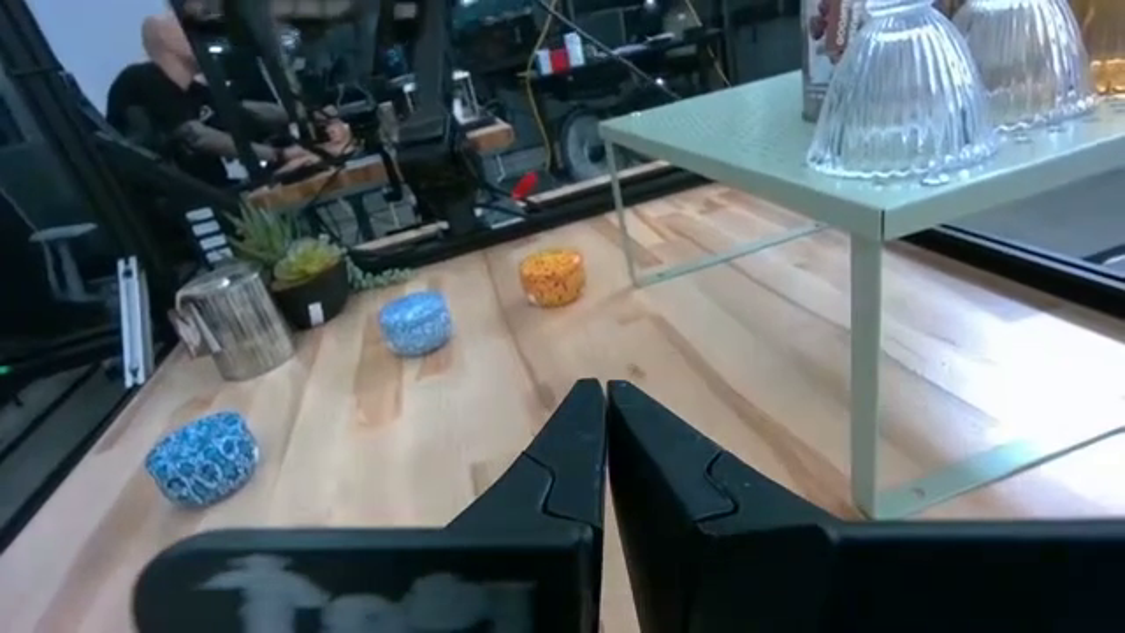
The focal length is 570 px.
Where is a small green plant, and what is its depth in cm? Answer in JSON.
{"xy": [313, 255], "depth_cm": 61.4}
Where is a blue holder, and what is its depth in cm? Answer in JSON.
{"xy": [201, 463], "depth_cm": 36.2}
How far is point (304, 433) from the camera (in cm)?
43.3
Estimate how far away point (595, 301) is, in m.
0.527
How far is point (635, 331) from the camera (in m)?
0.462
